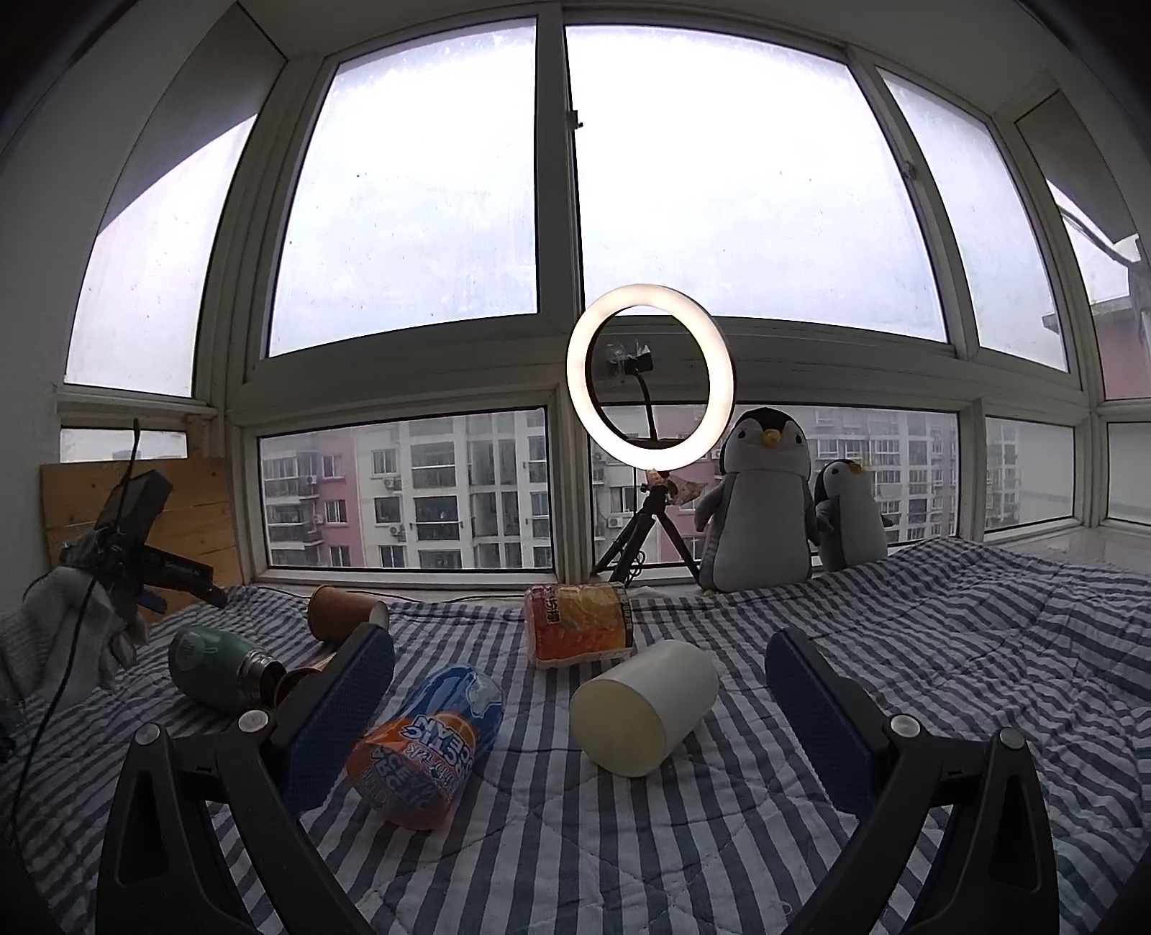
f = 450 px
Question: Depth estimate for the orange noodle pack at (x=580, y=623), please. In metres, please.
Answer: 0.412 metres

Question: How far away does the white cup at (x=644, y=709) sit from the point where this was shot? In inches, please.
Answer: 9.7 inches

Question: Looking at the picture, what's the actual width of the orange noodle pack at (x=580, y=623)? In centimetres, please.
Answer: 10.3 centimetres

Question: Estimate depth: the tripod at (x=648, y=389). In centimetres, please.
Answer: 67.4 centimetres

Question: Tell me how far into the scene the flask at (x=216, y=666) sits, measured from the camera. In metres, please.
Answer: 0.274 metres

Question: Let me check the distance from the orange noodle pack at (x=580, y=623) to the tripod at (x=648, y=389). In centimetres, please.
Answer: 40.4 centimetres

